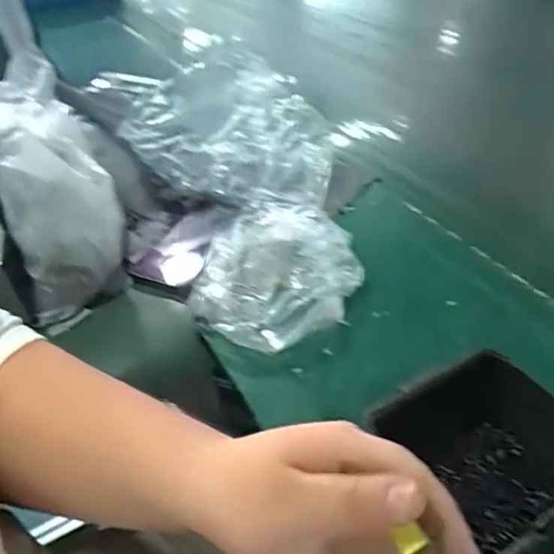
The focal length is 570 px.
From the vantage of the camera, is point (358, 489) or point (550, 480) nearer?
point (358, 489)

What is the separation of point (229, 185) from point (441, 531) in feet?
1.68

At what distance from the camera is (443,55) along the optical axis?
3.877ft

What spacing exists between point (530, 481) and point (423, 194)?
16.36 inches

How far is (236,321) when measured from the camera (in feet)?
1.73

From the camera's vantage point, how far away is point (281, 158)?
0.79 metres

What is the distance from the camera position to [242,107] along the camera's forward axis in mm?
763

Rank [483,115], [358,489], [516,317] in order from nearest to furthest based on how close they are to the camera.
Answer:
1. [358,489]
2. [516,317]
3. [483,115]

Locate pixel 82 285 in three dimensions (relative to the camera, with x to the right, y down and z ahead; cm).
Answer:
(-19.4, 0.9, 57.3)

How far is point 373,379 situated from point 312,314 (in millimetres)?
86

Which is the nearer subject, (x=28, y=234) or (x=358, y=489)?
(x=358, y=489)

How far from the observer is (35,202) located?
0.55 meters

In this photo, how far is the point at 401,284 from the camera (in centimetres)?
56.7

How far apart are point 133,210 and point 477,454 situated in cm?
48.3

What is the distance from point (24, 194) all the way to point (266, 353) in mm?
277

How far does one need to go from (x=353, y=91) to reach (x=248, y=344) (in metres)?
0.94

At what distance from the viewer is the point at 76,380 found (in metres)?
0.36

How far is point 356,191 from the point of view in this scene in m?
0.73

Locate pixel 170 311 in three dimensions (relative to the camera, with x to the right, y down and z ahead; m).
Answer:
(-0.106, 0.035, 0.569)

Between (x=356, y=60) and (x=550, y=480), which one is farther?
(x=356, y=60)

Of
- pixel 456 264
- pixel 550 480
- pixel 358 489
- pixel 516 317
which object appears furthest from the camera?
pixel 456 264

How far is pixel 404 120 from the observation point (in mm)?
1260

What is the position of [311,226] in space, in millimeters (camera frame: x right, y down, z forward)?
(36, -52, 586)
